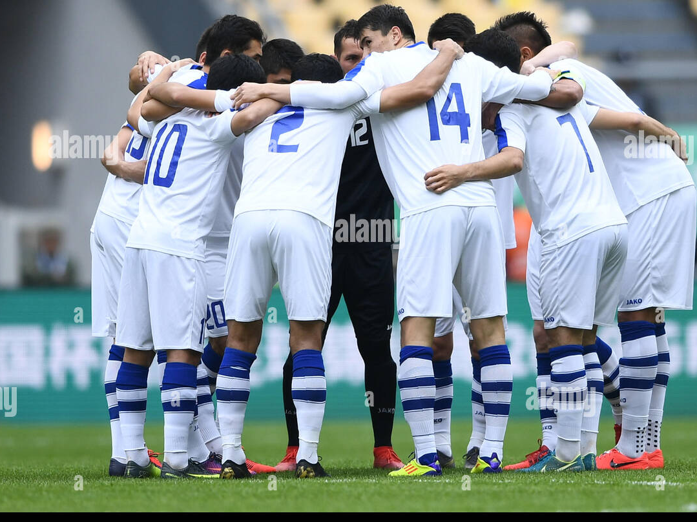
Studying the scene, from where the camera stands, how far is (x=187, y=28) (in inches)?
1146

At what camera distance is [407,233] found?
35.3 ft

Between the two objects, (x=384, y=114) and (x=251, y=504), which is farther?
(x=384, y=114)

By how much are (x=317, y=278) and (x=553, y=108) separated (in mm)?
1762

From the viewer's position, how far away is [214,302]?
12.1 metres

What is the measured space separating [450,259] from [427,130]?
0.73 m

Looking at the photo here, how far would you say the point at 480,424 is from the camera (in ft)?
41.8

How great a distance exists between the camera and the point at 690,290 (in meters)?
12.1

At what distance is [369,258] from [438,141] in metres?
1.38

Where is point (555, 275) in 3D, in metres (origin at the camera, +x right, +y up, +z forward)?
(1.06, -0.07, 11.14)

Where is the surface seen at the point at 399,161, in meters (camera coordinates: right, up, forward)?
(0.26, 0.50, 11.01)

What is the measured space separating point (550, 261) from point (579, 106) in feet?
3.60

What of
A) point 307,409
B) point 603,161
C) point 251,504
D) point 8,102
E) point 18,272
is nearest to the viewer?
point 251,504

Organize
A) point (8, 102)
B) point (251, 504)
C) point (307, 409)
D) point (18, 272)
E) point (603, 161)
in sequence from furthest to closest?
point (8, 102)
point (18, 272)
point (603, 161)
point (307, 409)
point (251, 504)

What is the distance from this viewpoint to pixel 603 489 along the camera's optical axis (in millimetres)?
9411

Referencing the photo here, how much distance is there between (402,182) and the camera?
1093 centimetres

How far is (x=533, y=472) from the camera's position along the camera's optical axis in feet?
36.2

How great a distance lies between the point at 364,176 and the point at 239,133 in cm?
165

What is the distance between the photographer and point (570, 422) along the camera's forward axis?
10950 mm

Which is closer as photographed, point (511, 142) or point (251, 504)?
point (251, 504)

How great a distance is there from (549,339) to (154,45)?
18.4 m

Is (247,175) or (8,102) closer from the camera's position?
(247,175)

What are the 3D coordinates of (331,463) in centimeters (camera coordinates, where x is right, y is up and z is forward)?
(-11, -128, 1374)
